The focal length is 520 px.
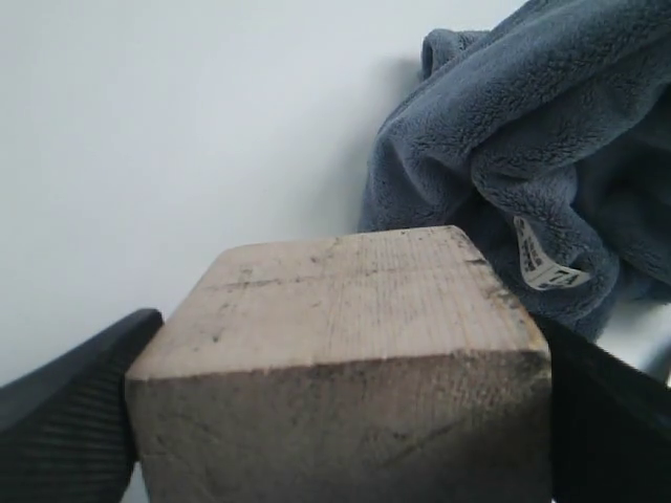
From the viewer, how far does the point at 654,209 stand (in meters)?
0.253

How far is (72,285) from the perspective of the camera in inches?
10.49

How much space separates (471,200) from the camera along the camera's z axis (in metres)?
0.276

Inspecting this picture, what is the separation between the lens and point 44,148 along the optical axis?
30.7 centimetres

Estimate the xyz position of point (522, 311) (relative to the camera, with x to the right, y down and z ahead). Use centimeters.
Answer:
(3.7, 1.6, 10.2)

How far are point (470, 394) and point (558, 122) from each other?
15.3 cm

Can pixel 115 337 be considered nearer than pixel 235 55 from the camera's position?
Yes

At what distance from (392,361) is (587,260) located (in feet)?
0.605

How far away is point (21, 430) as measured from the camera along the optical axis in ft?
0.225

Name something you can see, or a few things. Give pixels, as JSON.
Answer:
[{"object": "cube", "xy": [336, 346]}]

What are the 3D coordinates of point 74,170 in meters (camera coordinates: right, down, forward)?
(-0.150, -0.035, 0.302)

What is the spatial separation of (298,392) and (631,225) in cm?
22.6

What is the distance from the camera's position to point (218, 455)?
0.096 m

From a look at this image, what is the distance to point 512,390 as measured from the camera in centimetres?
9.2

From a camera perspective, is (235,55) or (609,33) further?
(235,55)

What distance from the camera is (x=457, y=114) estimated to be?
229 millimetres

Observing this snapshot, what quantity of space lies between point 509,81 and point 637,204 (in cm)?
10.0

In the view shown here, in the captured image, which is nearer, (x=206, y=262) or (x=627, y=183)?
(x=627, y=183)
